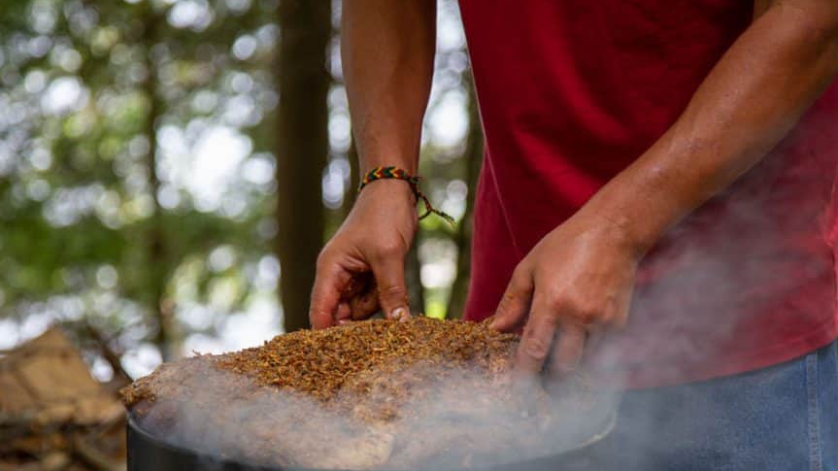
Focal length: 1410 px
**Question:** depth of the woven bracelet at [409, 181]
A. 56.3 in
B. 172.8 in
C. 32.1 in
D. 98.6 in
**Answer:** A

